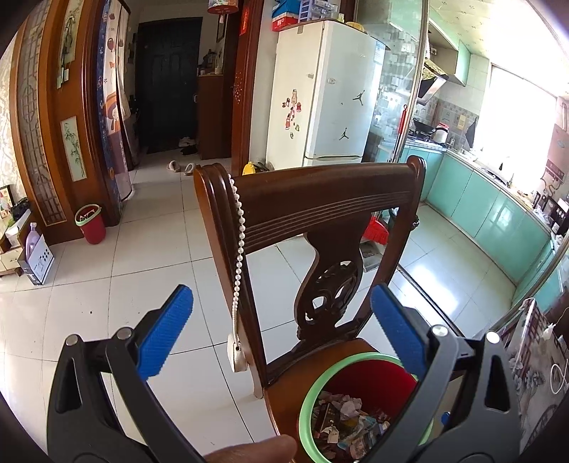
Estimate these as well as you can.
Measured from the camera, the spot at (x=233, y=134) is 171.0 centimeters away.
The real-world distance between the spot at (x=211, y=47) and the spot at (x=361, y=118) is approximately 273.4 centimeters.
Seen from the camera, the spot at (x=272, y=203) lies at a depth of 23.7 centimeters.
The distance of the spot at (x=272, y=203) from the spot at (x=410, y=98) is about 139.1 centimeters.
From the spot at (x=262, y=302) to the spot at (x=190, y=389) it is 61.9 centimeters.
In the depth comparison of the spot at (x=211, y=47) and the spot at (x=190, y=389), the closer one is the spot at (x=190, y=389).
